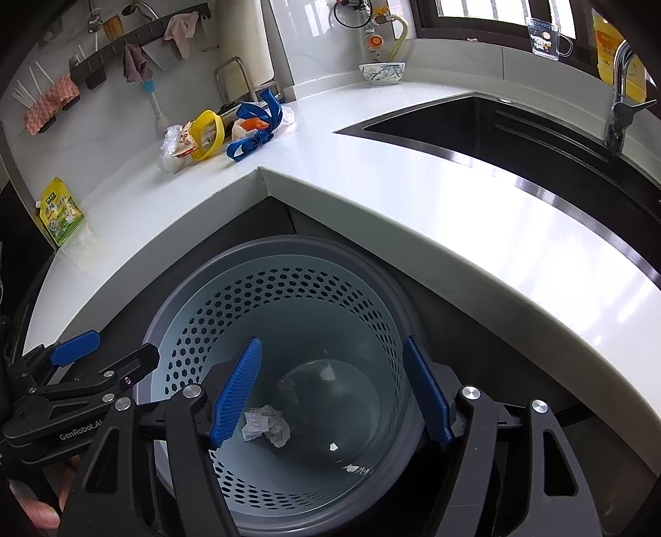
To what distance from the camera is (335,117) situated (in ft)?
0.989

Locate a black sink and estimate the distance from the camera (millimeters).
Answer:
(517, 136), 343 millimeters

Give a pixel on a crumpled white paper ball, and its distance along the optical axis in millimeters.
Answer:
(267,426), 291 millimeters

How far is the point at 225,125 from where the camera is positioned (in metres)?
0.301

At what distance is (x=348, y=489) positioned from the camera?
0.120 m

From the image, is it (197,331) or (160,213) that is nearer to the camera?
(160,213)

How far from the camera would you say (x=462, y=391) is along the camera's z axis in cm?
7.1

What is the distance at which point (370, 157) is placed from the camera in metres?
0.191

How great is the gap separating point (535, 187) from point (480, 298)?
0.111 meters

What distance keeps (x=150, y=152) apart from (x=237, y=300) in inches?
24.09

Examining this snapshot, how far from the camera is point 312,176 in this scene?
187 mm

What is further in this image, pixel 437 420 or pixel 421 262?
pixel 421 262

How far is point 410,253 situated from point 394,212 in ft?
0.081

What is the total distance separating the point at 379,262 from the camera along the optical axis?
0.659ft

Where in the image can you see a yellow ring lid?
(209, 132)

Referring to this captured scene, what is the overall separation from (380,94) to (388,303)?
44.0cm

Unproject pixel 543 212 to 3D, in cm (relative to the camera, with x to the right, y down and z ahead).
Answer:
(13.6, -4.5, 11.7)

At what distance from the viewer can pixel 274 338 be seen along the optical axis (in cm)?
34.7

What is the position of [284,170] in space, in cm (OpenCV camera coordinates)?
(-4.2, -9.7, 20.5)

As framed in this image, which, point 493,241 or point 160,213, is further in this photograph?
point 160,213

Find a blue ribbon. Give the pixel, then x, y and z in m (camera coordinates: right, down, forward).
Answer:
[262,137], at (-0.087, -0.179, 0.271)

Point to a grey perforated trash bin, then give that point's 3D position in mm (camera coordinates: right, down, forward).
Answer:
(174, 306), at (-167, 26, 231)

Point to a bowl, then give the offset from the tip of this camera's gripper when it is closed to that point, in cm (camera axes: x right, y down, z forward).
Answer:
(381, 73), offset (11.4, -52.5, 31.2)
